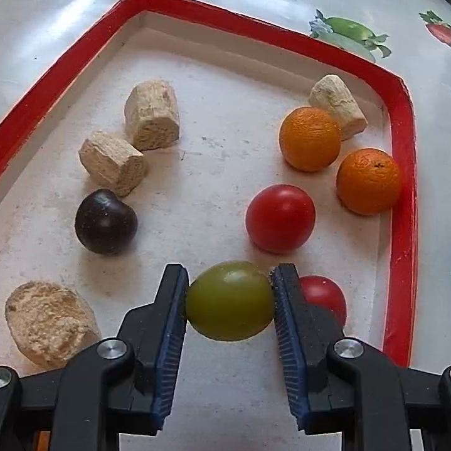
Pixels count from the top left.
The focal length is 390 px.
To put the beige cob-like chunk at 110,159 on the opposite side of the green fruit at 228,303 in the camera's view, should it be moved left or right? Answer: right
Suppose the planner mirrors the frame horizontally. Which side, right or left, holds the beige cob-like chunk? Answer: right
Cutting a taut straight cable from the camera to each object, which object, the green fruit at 228,303 or the beige cob-like chunk, gets the longer cable? Answer: the beige cob-like chunk
